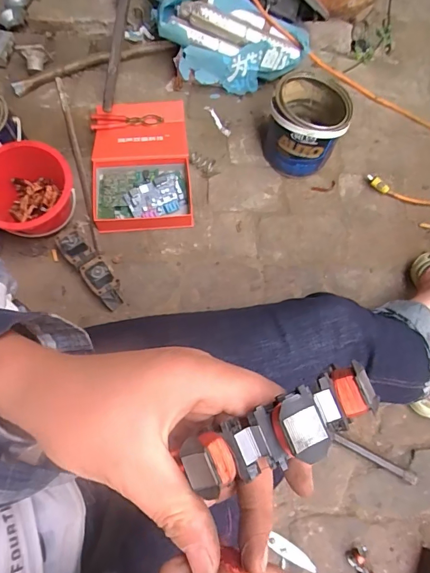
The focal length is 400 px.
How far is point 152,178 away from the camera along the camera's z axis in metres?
0.89

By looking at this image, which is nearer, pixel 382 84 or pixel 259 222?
pixel 259 222

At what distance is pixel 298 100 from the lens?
881 mm

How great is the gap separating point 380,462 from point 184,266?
0.53 metres

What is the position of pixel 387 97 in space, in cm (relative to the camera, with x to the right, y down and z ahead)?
(42.2, -46.2, 97.2)

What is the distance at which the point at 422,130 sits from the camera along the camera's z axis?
0.94 metres

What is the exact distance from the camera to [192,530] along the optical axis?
0.16m

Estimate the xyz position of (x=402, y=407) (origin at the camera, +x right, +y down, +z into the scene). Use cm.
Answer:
(35.6, 23.0, 75.4)

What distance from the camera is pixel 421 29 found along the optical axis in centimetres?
103.6

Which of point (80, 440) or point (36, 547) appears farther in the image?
point (36, 547)

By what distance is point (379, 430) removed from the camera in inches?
29.27

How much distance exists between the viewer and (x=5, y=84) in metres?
1.00

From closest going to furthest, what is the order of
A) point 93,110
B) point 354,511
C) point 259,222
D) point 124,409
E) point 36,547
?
1. point 124,409
2. point 36,547
3. point 354,511
4. point 259,222
5. point 93,110

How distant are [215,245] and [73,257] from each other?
0.29 meters

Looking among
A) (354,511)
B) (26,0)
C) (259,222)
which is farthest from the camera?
(26,0)

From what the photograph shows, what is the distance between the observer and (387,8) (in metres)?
1.05

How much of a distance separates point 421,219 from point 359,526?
24.67 inches

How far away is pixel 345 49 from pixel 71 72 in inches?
27.62

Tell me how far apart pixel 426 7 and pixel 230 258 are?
0.88 metres

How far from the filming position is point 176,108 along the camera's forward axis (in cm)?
96.3

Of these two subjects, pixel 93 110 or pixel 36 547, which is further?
pixel 93 110

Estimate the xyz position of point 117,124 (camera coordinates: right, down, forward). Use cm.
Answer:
(-23.3, -38.9, 95.0)

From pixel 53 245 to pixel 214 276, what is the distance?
1.145 ft
